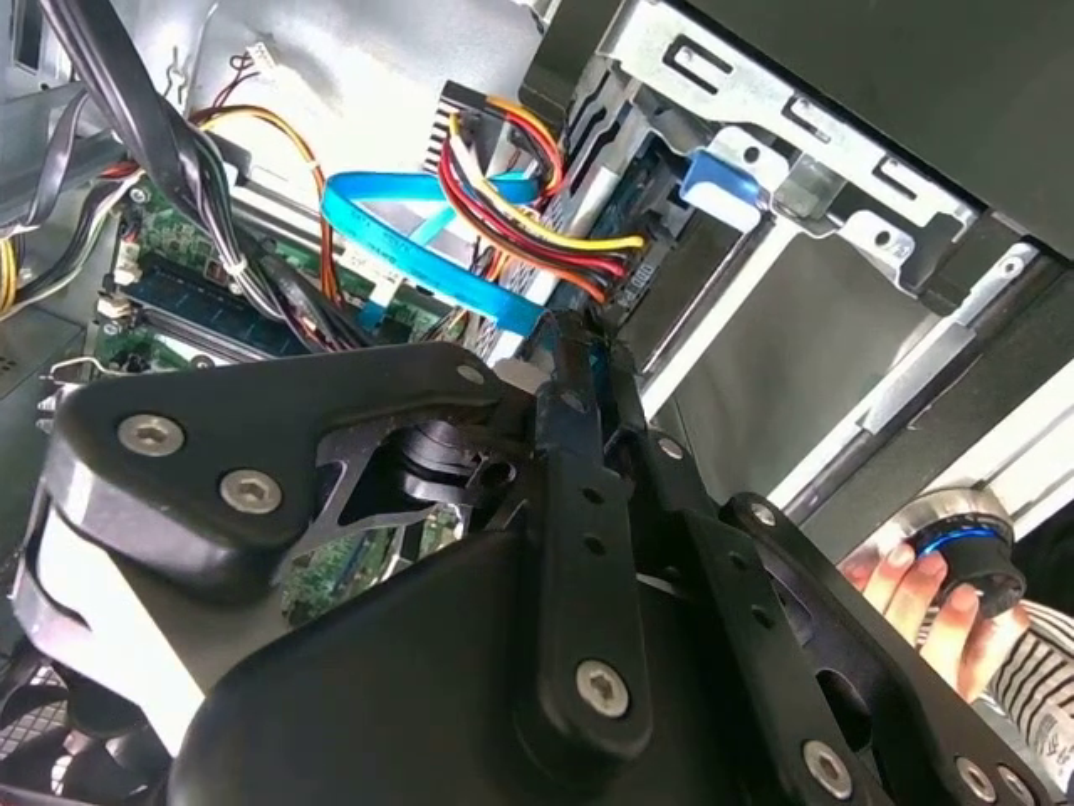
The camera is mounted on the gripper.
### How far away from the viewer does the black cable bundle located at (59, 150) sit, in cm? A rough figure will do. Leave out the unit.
20

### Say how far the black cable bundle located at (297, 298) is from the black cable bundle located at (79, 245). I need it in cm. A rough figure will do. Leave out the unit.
13

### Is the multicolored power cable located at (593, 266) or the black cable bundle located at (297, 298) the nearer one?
multicolored power cable

